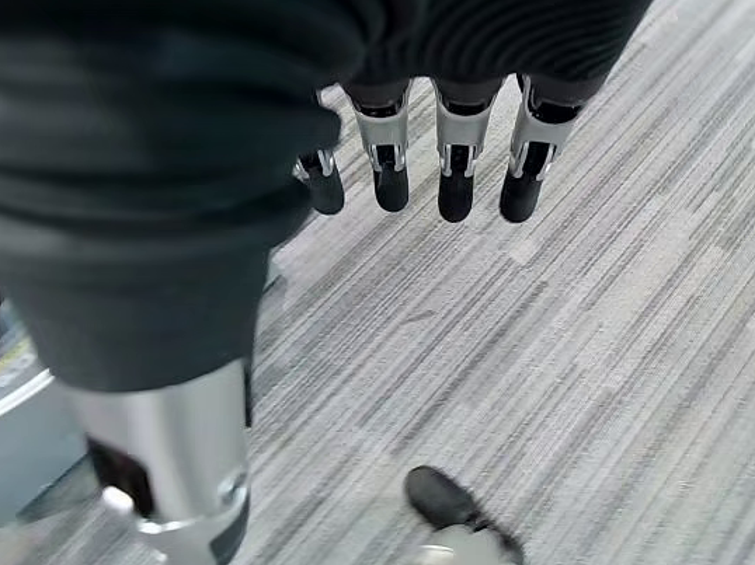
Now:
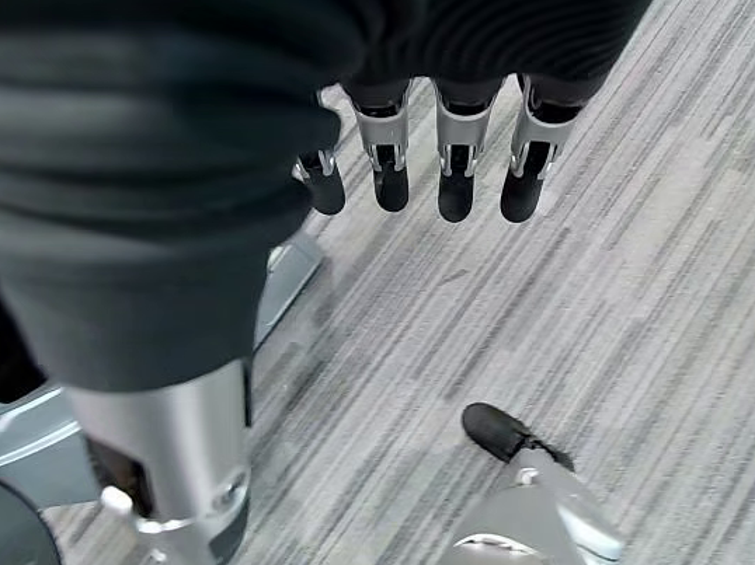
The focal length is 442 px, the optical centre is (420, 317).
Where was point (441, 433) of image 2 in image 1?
[381, 495]
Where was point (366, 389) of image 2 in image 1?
[303, 432]
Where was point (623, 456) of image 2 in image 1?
[580, 543]
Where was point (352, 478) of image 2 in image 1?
[270, 538]
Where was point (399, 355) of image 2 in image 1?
[345, 397]
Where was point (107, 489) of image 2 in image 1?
on the gripper
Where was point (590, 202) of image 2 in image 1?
[570, 258]
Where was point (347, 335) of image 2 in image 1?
[290, 367]
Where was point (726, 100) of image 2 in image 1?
[713, 176]
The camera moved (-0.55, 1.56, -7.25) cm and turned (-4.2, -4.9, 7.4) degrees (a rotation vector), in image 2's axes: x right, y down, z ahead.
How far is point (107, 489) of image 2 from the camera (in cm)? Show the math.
Same point in image 1: it moves with the camera, so can't triangulate
Estimated depth ≈ 7.4 cm
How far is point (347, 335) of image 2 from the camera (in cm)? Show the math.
Same point in image 1: (290, 367)
Lens distortion: small
With the camera's turn undone = (290, 367) rotated by (4.2, 4.9, -7.4) degrees = (336, 347)
Shift in y = 347 - 335 = 12 px
Pixels from centre = 347 - 317 = 30 px
Depth = (focal length · move down - pixels from centre · move ahead) / shift = (442 · 1.56 - 30 · (-7.25)) / 12 = (689.52 - (-217.5)) / 12 = 907.02 / 12 = 75.6 cm
